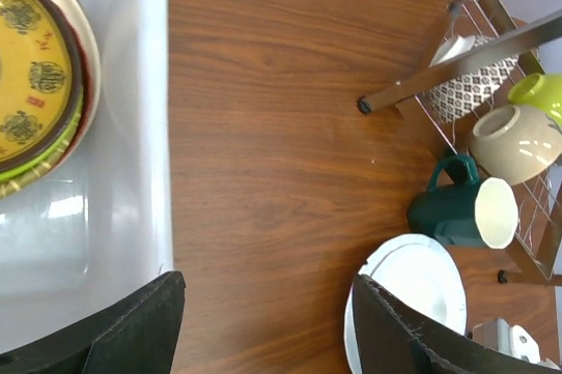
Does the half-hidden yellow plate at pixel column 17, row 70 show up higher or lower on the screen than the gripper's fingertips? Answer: higher
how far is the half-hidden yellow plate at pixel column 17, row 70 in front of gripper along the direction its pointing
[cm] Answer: 17.3 cm
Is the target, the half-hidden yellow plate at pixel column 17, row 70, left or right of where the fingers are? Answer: left
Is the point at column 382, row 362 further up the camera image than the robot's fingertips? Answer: no
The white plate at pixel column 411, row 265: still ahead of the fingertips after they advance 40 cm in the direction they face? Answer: no
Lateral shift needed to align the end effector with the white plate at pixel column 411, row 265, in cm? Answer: right by 15.7 cm
